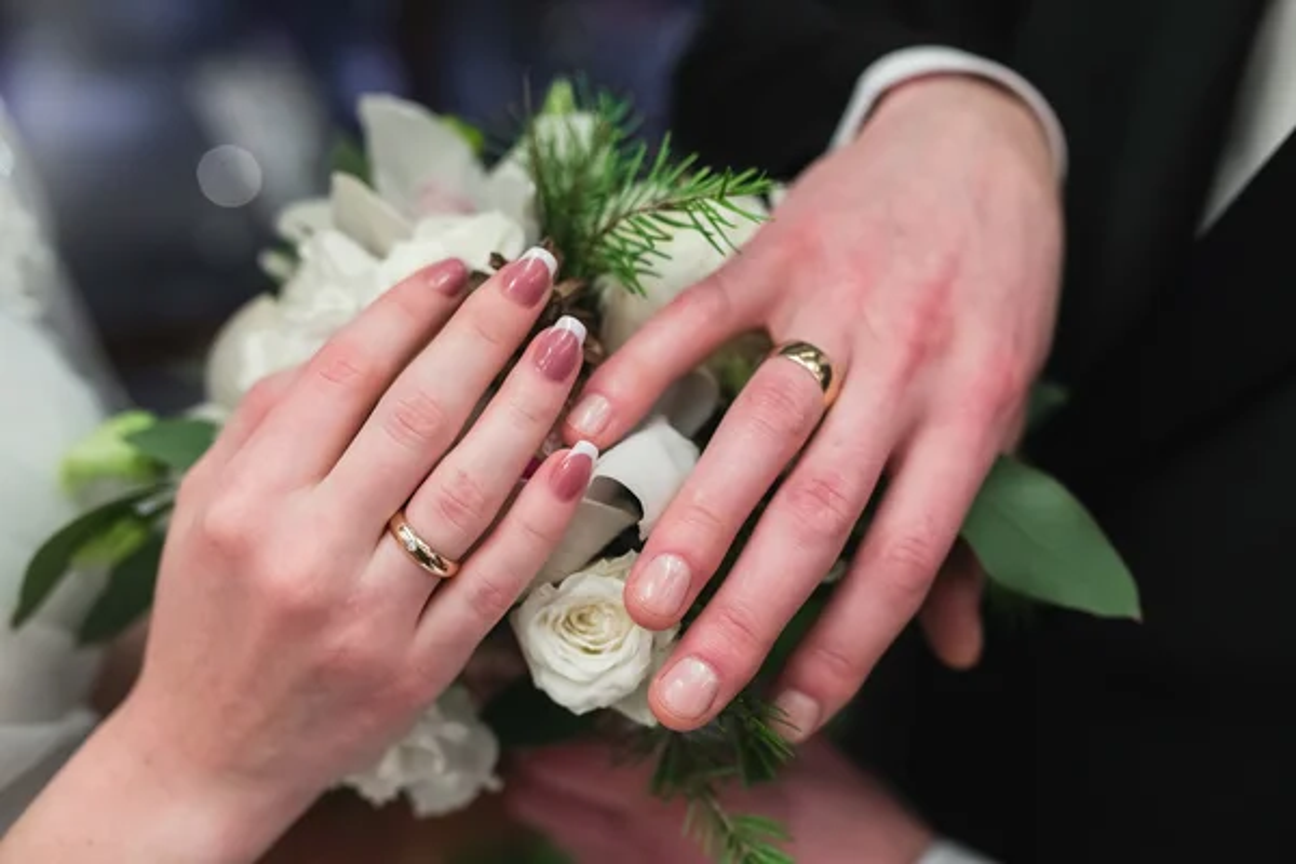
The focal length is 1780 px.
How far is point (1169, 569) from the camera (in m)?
0.592
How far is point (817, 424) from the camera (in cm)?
49.6
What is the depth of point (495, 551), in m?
0.464
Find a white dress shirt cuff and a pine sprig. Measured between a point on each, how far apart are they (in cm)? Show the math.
White dress shirt cuff: pixel (945, 65), depth ~ 58.4 cm
Pine sprig: pixel (625, 193), depth ~ 51.7 cm
Gap across the image ~ 11.6 cm
Depth gap = 58.4 - 51.7 = 6.7 cm
Total distance = sqrt(gap across the image**2 + depth gap**2) = sqrt(11.6**2 + 6.7**2) = 13.4 cm
